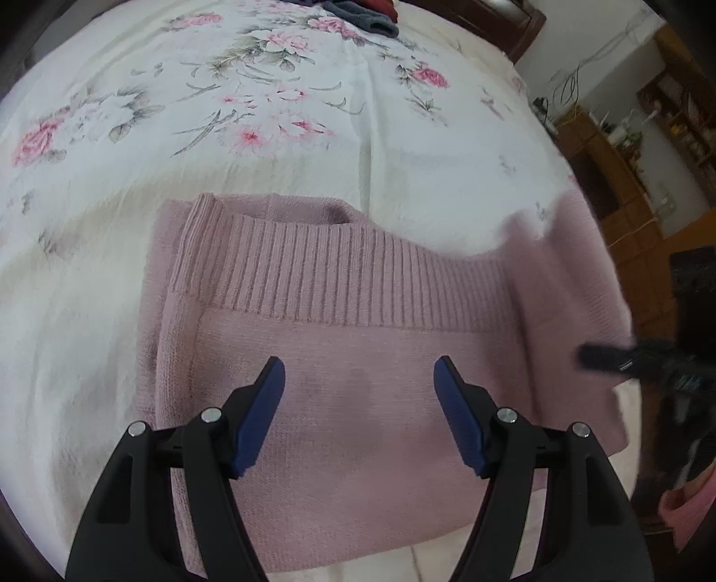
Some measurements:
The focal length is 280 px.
Question: I'd like the distance from the camera to pixel [179, 123].
Answer: 19.0 cm.

Question: distance from camera to pixel [300, 206]?
Answer: 21.8 cm.

Question: Could you figure out which of pixel [385, 134] and pixel [379, 377] is farther away?
Answer: Pixel [385, 134].

Question: Pixel [436, 162] and pixel [215, 156]: which is further from the camera?
Answer: Pixel [436, 162].

Question: Need depth of pixel [292, 414] from the camera.
Answer: 15.7 cm.

Question: need distance pixel [179, 123] to pixel [379, 377]
Answer: 30.1 cm.

